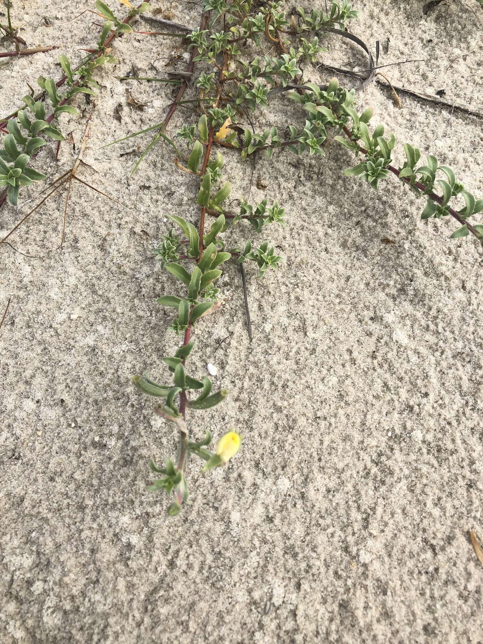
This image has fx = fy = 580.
The actual length of the dried twig at pixel (246, 301) is close to 4.6 centimeters.
The green leaf at pixel (208, 400) is approximately 0.5 centimeters in width.
From the lens, the dried twig at pixel (246, 301) is about 34.0 centimeters away.
Seen from the camera, the green leaf at pixel (208, 400) lies at a depth of 27.5 centimeters.
